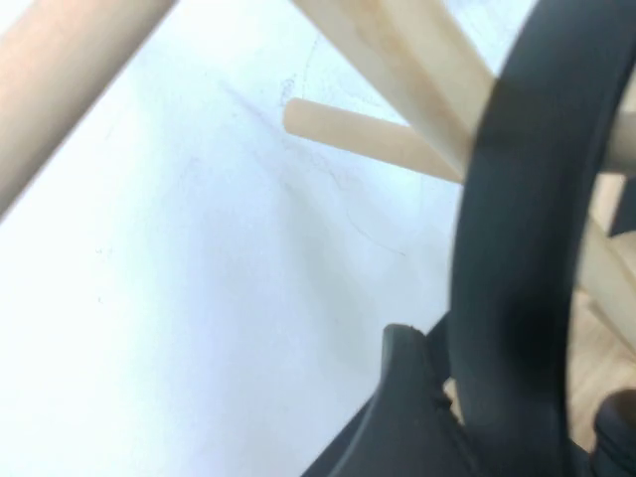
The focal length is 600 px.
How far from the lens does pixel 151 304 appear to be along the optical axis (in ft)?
0.965

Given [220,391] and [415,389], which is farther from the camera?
[220,391]

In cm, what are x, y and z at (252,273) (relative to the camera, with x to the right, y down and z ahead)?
(-3.5, 1.5, 31.5)

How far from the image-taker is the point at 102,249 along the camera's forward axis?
0.274 meters

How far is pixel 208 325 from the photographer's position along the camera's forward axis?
1.027 feet

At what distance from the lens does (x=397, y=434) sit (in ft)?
0.261

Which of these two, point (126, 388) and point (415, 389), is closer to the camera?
point (415, 389)

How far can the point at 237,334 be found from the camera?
1.062 feet

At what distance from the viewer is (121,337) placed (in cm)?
29.3

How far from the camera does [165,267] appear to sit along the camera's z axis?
29.1 centimetres

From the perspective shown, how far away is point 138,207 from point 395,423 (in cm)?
21.7

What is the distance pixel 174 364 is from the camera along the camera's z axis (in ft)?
1.023

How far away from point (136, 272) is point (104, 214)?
32mm

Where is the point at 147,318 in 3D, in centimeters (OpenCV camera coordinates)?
(-8.4, 3.6, 29.6)

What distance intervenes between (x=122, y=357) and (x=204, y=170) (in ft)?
0.329

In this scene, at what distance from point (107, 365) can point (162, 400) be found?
3.8 cm
